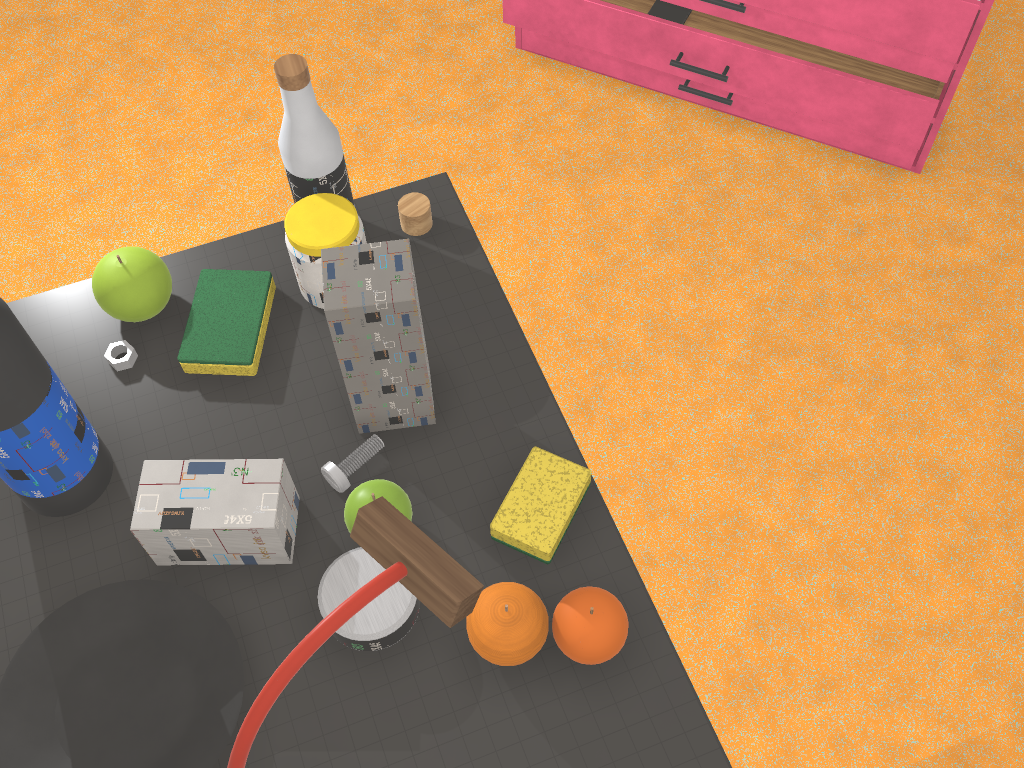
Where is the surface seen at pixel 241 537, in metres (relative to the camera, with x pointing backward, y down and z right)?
(-0.923, 0.130, -0.230)

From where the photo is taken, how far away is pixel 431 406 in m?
1.018

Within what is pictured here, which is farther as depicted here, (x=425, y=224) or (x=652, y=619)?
(x=425, y=224)

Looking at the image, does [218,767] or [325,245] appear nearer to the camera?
[218,767]

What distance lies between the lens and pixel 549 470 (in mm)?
987

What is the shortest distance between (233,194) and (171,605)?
1.330 m

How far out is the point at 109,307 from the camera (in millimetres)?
1075

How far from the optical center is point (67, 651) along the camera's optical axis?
3.035 feet

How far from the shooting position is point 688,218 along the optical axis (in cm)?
206.3

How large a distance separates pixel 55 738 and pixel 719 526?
1.092 metres

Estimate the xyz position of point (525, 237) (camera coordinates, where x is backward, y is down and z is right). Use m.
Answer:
(-2.046, -0.276, 0.025)

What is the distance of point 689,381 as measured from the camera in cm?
186.9

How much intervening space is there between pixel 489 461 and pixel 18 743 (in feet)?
1.508

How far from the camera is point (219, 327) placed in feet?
3.548

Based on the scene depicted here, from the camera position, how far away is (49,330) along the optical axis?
111.5 centimetres

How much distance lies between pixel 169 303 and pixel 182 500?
11.31 inches

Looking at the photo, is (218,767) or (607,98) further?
(607,98)
